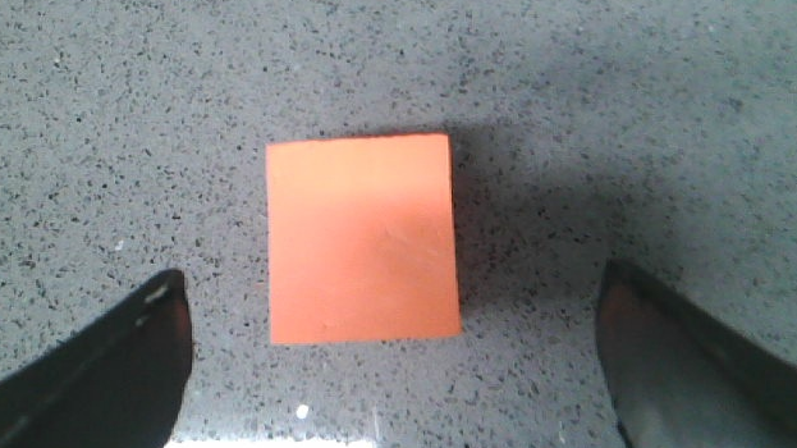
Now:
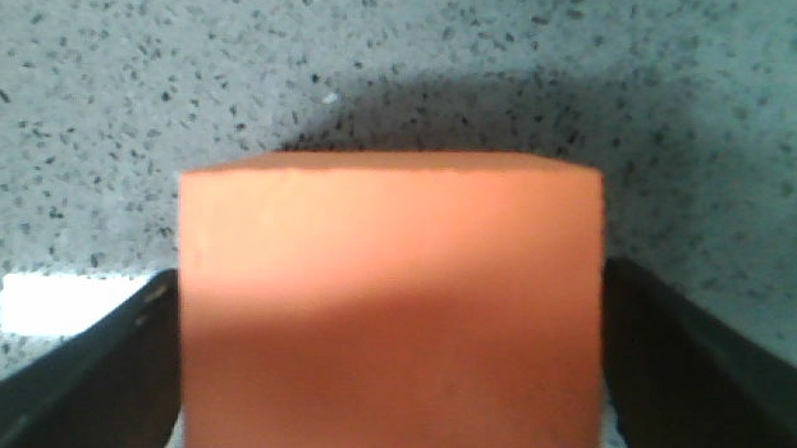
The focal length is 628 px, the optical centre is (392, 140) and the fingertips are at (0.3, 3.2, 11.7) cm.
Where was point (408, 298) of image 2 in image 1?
[367, 194]
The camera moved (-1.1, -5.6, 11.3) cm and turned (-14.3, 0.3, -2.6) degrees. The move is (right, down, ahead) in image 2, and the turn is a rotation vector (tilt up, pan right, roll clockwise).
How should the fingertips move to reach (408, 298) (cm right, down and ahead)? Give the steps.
Same point in image 1: (367, 194)
Lens distortion: small
With the camera's turn undone = (367, 194) rotated by (14.3, -0.3, 2.6) degrees = (365, 35)
Parallax in y = 35 - 298 = -263 px
Pixels from centre = 35 - 140 = -105 px
Depth = (focal length * move down - pixels from centre * move ahead) / parallax = (628 * (-5.6) - (-105) * 11.3) / (-263) = (-3516.8 - (-1186.5)) / (-263) = -2330.3 / (-263) = 8.9 cm
Right of the camera = (x - centre x) * depth / focal length = (408 - 392) * 8.9 / 628 = 0.2 cm
Down from the camera = (y - centre y) * depth / focal length = (298 - 140) * 8.9 / 628 = 2.2 cm
Offset = (right, down, depth) - fingertips = (0.2, 2.2, 8.9) - (0.3, 3.2, 11.7) = (-0.1, -1.0, -2.8) cm
If I closed now, would that point be between the fingertips? no
